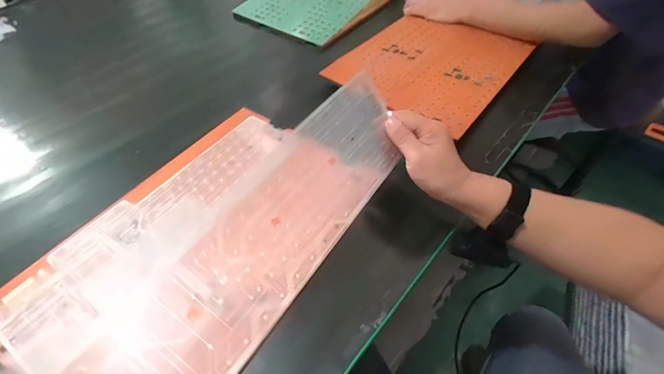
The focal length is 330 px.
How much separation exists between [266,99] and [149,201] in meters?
2.254

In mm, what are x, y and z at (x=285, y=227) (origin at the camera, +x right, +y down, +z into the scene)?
(-46, 40, 323)

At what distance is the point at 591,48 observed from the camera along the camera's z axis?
0.582m

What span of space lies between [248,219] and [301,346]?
1.099ft

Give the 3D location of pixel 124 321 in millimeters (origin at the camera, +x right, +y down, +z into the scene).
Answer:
(-156, 101, 246)

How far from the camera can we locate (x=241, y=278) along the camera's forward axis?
289 mm

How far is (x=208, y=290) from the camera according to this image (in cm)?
27.5

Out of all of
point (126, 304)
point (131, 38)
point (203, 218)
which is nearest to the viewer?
point (126, 304)

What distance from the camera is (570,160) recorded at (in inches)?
47.90

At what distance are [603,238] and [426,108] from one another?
0.996 ft

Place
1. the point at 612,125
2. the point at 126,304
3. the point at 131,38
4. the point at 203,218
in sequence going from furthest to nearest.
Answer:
the point at 131,38 > the point at 612,125 > the point at 203,218 > the point at 126,304

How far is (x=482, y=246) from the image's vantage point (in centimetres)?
40.7

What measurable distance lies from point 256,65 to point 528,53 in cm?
203.7

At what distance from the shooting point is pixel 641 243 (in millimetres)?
326

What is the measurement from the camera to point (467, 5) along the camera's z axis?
2.193 ft

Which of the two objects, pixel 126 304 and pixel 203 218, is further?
pixel 203 218

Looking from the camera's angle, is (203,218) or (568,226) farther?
(203,218)

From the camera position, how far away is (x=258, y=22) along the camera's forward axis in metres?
0.756

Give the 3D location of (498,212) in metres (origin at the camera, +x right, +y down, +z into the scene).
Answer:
(0.183, 0.028, 0.368)

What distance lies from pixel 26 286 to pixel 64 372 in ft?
0.738

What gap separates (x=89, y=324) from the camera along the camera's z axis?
0.239 metres

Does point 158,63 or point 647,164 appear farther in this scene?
point 158,63

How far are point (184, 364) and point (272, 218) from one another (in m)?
0.138
